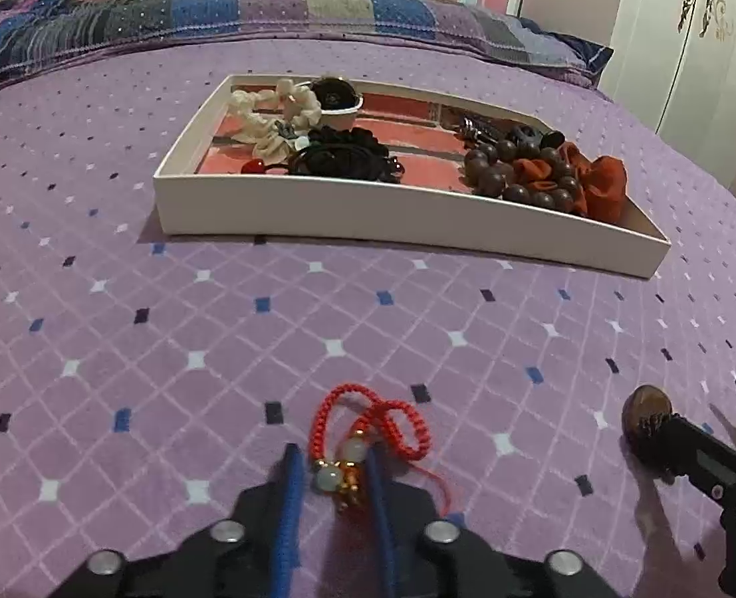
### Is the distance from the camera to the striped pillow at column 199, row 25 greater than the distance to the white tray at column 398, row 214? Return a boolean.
True

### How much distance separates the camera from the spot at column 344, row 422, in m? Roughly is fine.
About 0.13 m.

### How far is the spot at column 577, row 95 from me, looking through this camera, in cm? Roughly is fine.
About 89 cm.

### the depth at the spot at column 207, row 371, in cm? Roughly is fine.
About 14 cm.

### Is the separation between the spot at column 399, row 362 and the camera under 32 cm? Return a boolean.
True

